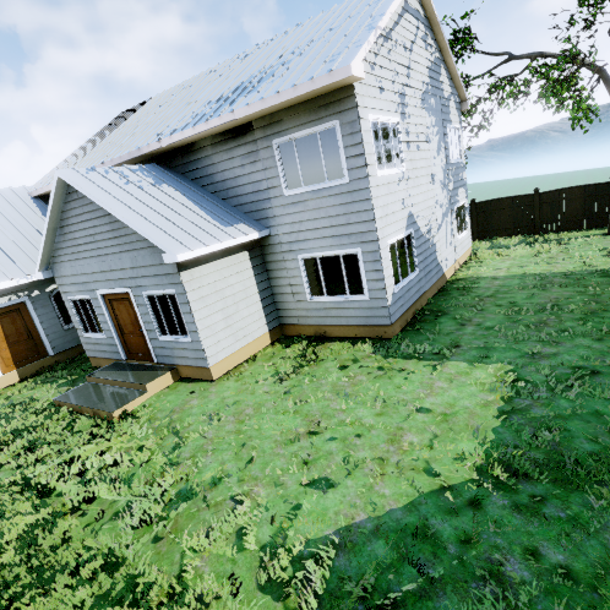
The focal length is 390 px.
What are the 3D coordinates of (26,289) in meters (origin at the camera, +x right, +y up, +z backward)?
(-9.59, 0.50, -14.33)

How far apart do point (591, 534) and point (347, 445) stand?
3.48m

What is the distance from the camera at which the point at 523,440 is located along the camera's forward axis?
5.45m

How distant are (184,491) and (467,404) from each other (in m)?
5.07

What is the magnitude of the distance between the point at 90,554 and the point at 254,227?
810cm

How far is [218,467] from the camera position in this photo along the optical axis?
6.77 m

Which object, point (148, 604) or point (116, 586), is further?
point (116, 586)

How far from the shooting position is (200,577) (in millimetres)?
4943

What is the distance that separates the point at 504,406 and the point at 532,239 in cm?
1481

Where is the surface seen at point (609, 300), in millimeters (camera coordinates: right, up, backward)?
(7940, 109, -9694)

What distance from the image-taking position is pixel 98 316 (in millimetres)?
12351

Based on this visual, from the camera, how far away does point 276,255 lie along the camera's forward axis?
11612 millimetres

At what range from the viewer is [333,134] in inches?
373

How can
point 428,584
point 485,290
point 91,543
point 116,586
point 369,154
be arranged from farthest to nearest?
point 485,290 → point 369,154 → point 91,543 → point 116,586 → point 428,584

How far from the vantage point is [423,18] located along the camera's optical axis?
1263 centimetres

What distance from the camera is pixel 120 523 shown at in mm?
5995

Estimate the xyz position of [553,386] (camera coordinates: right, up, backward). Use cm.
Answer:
(447, -147, -670)

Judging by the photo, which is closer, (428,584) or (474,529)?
(428,584)

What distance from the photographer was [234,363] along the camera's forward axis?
1088 centimetres

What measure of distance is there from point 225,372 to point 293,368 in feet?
6.35

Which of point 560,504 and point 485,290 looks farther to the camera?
point 485,290

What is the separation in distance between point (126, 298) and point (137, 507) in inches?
255

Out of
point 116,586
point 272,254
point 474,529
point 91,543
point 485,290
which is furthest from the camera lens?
point 485,290
